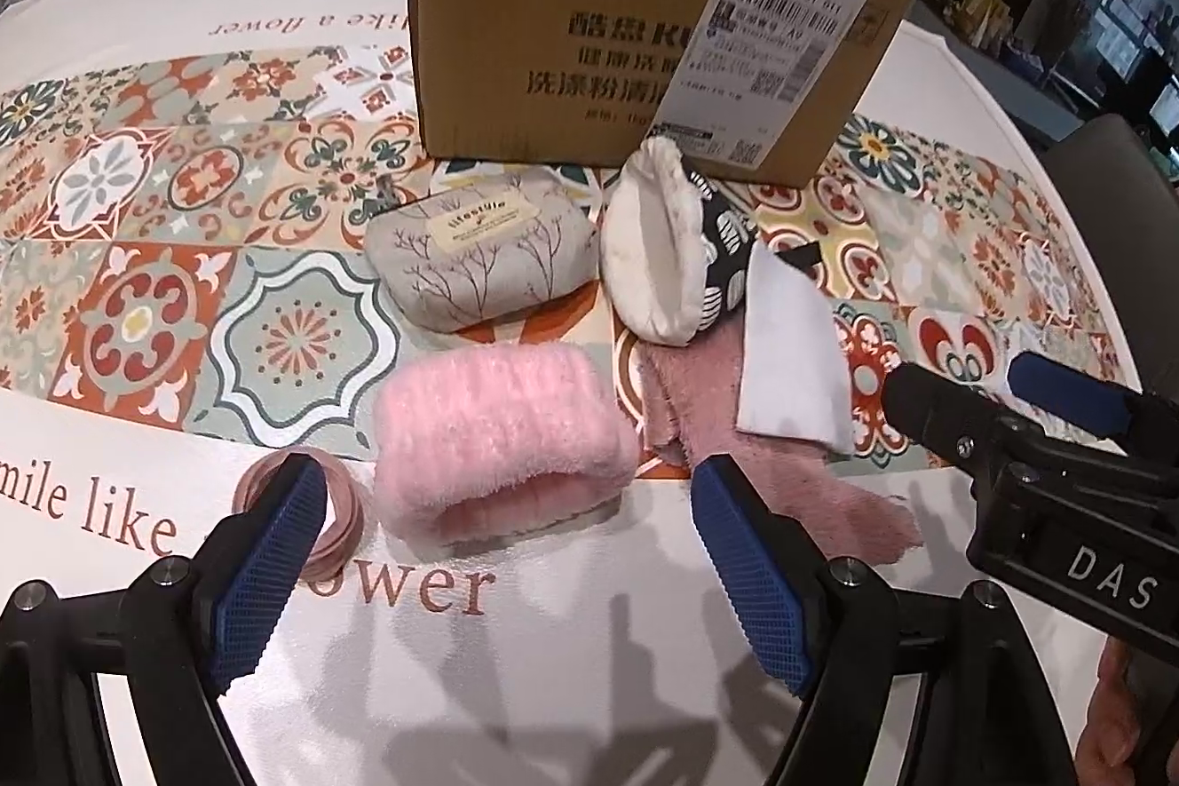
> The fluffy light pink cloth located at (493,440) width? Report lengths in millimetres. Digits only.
79
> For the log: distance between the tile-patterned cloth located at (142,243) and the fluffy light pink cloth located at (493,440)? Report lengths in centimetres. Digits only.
23.2
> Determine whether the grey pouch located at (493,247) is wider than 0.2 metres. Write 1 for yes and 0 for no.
0
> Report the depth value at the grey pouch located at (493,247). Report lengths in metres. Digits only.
0.225
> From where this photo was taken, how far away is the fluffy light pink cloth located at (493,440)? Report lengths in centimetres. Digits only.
15.2
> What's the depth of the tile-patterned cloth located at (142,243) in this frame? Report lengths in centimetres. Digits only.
25.0
